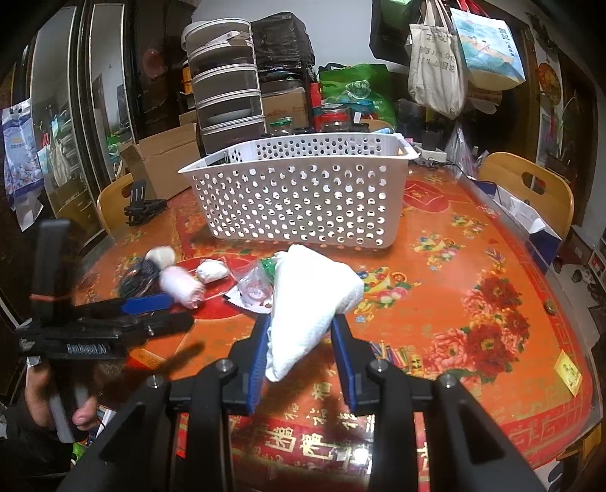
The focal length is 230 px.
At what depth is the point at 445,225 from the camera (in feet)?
1.043

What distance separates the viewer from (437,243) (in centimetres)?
28.4

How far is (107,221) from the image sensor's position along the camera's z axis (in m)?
0.541

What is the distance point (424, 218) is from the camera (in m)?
0.340

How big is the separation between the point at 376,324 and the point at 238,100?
774mm

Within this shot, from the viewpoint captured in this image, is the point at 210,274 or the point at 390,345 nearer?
the point at 390,345

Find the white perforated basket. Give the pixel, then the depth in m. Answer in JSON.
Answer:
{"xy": [303, 197], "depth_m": 0.248}

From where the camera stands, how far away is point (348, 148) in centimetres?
37.8

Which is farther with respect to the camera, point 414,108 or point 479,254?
point 414,108

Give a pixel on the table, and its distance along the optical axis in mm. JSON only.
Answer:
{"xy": [474, 265], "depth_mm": 238}

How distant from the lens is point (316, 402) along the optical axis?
0.495 feet

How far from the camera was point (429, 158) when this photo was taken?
2.057 ft

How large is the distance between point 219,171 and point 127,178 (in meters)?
0.700

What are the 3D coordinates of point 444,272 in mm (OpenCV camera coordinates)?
(172, 15, 239)

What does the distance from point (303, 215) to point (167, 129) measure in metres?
1.306

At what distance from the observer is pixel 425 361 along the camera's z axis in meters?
0.161

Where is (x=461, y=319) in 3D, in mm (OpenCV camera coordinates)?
(159, 59, 183)

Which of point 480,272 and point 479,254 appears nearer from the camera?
point 480,272

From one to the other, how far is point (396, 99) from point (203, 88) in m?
0.981
